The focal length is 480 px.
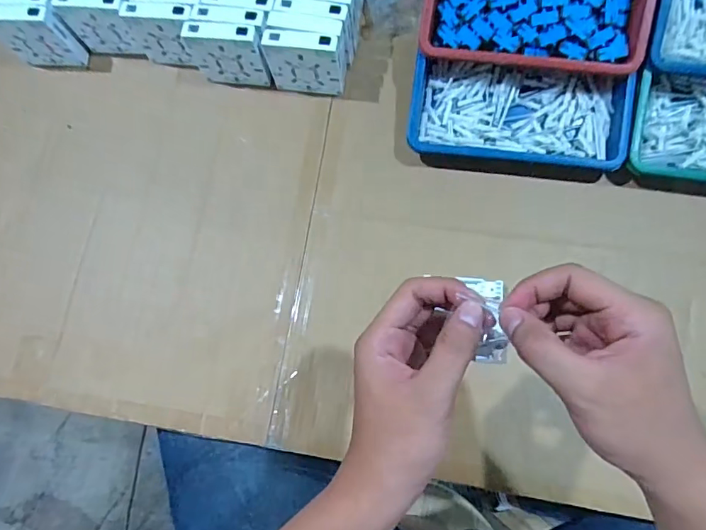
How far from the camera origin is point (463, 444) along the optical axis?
491 mm

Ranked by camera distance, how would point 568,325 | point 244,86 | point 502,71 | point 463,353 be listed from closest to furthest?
1. point 463,353
2. point 568,325
3. point 502,71
4. point 244,86

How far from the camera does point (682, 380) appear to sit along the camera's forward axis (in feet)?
0.827

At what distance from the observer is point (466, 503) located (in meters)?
0.831

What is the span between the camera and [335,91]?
1.950 feet

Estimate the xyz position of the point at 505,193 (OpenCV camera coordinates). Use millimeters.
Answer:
(176, -83, 550)

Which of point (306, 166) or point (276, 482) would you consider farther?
point (306, 166)

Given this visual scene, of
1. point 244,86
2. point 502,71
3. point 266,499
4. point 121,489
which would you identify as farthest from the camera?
point 121,489

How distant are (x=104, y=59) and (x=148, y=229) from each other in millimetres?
251

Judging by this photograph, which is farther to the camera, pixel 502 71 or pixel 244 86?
pixel 244 86

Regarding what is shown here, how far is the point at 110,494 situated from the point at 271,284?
0.992 m

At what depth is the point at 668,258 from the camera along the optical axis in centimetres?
51.6

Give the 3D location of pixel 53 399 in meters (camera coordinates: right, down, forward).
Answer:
(-0.339, 0.152, 0.542)

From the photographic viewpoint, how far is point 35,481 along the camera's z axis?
1.230 meters

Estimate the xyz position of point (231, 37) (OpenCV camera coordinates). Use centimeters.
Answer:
(-13.8, -25.7, 54.2)

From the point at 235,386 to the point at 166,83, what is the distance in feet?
1.308

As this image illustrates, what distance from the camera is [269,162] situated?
588 millimetres

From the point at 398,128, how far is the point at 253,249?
228mm

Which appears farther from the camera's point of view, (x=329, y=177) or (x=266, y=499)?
(x=329, y=177)

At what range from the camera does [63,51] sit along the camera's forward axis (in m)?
0.612

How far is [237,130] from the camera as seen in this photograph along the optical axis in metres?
0.600

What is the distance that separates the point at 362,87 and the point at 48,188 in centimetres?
41.6

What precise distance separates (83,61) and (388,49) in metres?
0.403
